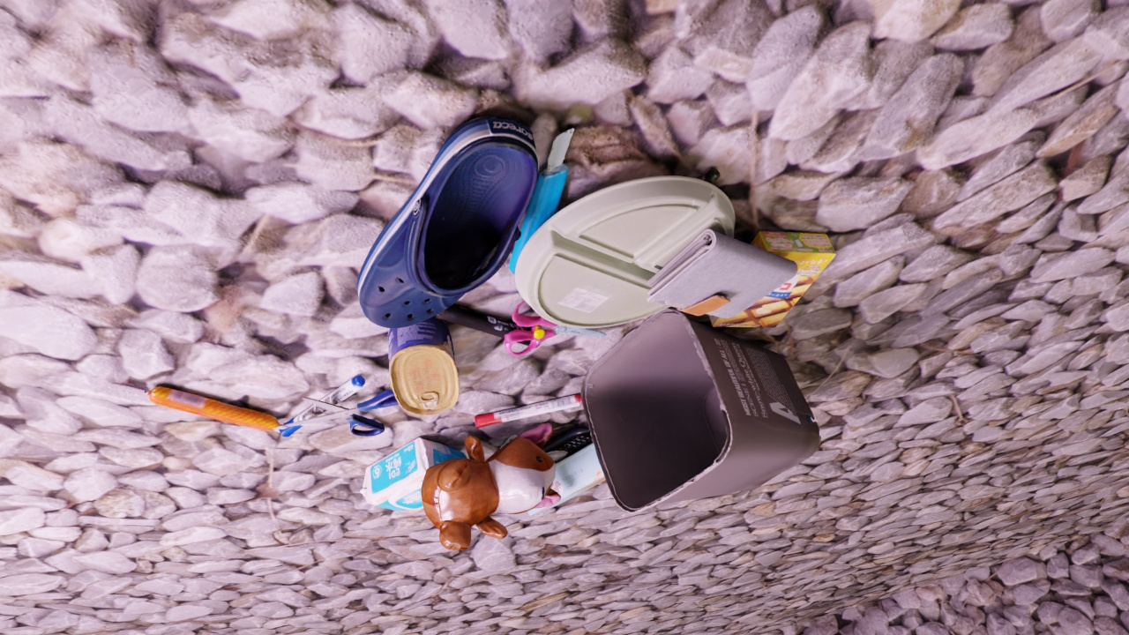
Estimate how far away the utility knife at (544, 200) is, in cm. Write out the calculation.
Opposite edges: (563, 132), (513, 273)
Physical size across the line of sight ≈ 13.8 cm
Size in the image = √((563 - 513)² + (273 - 132)²) = 150 px
Focal length ≈ 810 px
Distance = focal length × physical size / size in the image = 810 × 13.8 / 150 = 74.5 cm
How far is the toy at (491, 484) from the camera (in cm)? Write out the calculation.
Opposite edges: (432, 522), (544, 450)
Physical size across the line of sight ≈ 17.6 cm
Size in the image = √((544 - 432)² + (522 - 450)²) = 133 px
Distance = focal length × physical size / size in the image = 810 × 17.6 / 133 = 107.2 cm
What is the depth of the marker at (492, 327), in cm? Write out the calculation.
Opposite edges: (444, 310), (534, 337)
Physical size across the line of sight ≈ 10.3 cm
Size in the image = √((534 - 444)² + (337 - 310)²) = 94 px
Distance = focal length × physical size / size in the image = 810 × 10.3 / 94 = 88.8 cm
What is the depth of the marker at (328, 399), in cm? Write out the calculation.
Opposite edges: (279, 432), (364, 378)
Physical size across the line of sight ≈ 12.1 cm
Size in the image = √((364 - 279)² + (432 - 378)²) = 101 px
Distance = focal length × physical size / size in the image = 810 × 12.1 / 101 = 97.0 cm
